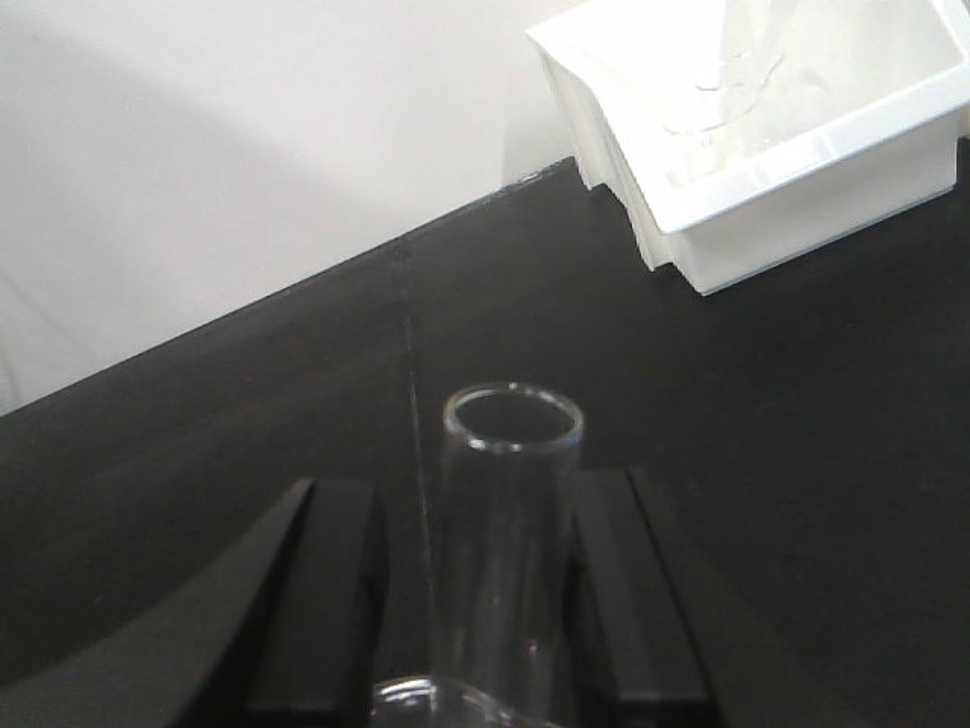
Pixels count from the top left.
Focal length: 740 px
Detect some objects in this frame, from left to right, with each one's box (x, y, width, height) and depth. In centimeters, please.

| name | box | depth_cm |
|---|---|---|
| clear drinking glass | [430, 382, 154, 346] | 9.9 |
| white plastic bin | [529, 0, 441, 294] | 32.6 |

